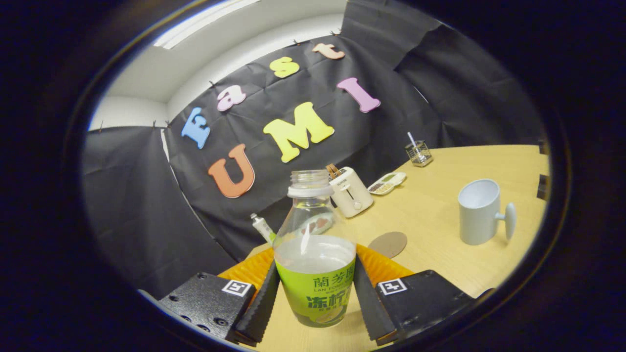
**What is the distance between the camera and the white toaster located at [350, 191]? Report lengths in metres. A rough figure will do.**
Roughly 0.55 metres.

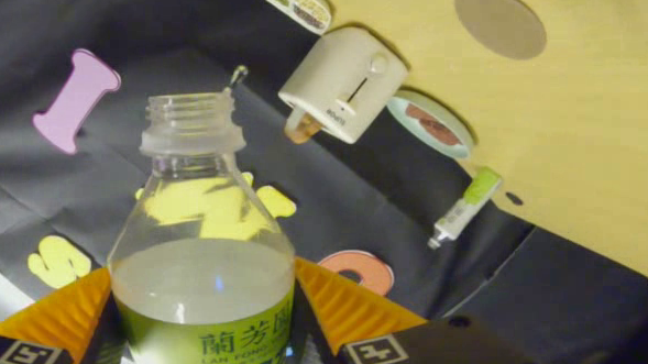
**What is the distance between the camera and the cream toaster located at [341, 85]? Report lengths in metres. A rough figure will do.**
Roughly 0.52 metres.

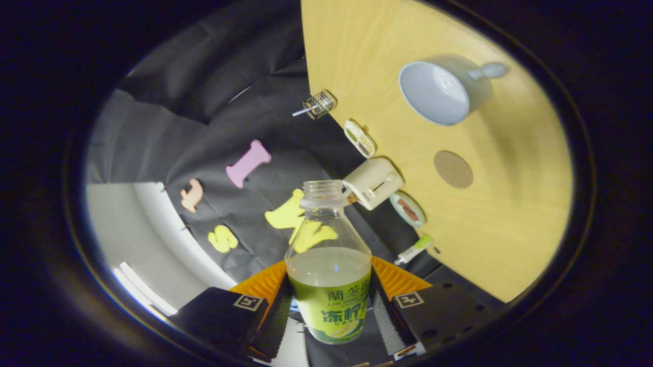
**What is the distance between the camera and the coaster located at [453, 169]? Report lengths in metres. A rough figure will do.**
Roughly 0.27 metres.

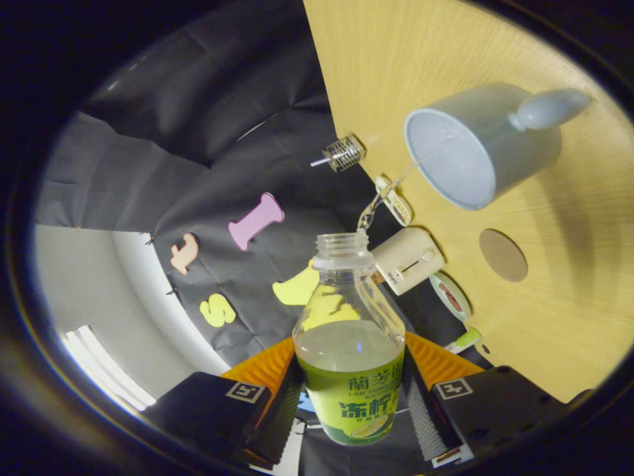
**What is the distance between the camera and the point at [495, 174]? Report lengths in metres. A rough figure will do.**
Roughly 0.06 metres.

